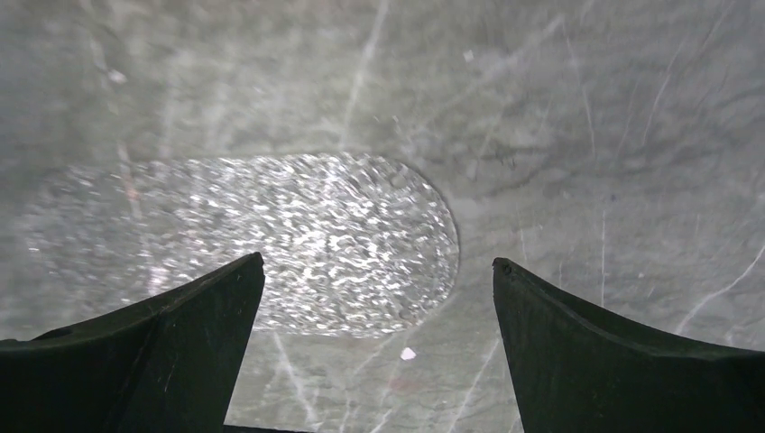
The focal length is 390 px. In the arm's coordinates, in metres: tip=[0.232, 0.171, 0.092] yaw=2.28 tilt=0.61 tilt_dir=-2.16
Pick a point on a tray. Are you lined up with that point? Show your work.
Tray: at (298, 207)
Spot straight below the gripper: (406, 209)
Gap right in the image ~ -0.066 m
Gap up in the image ~ -0.001 m
Image right, in the arm's axes = (cos(yaw), sin(yaw)) = (cos(2.28), sin(2.28)) = (-0.651, 0.759)
Image up, in the arm's axes = (-sin(yaw), cos(yaw)) = (-0.759, -0.651)
Move = gap right * image right + gap up * image up = -0.066 * (-0.651, 0.759) + (-0.001) * (-0.759, -0.651) = (0.044, -0.049) m
Goal = tip + move = (0.232, 0.171) + (0.044, -0.049) = (0.276, 0.122) m
Length of the move = sqrt(0.044**2 + (-0.049)**2) = 0.066 m
Lined up (within 0.02 m)? 0.066 >= 0.02, so no
